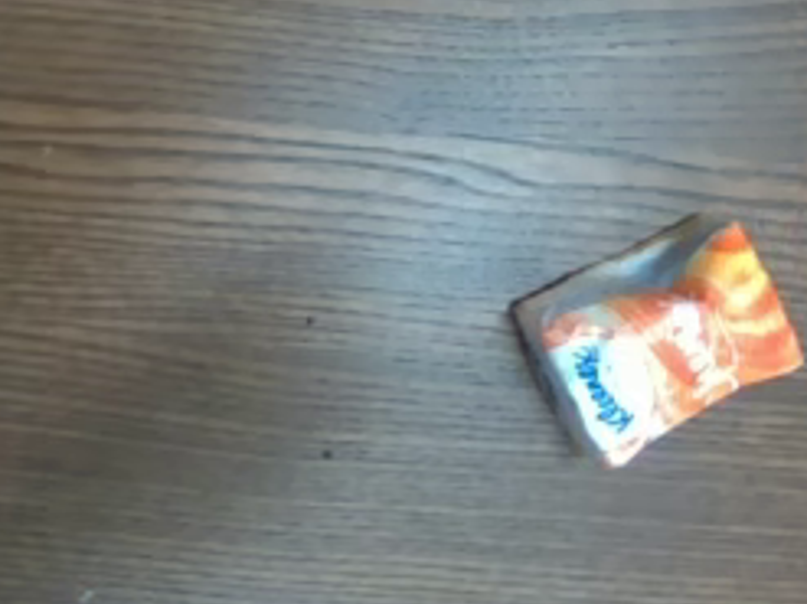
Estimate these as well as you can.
Prompt: What would you say the width of the small orange packet is?
A: 3.0 inches
B: 7.9 inches
C: 4.8 inches
D: 12.8 inches
Response: A

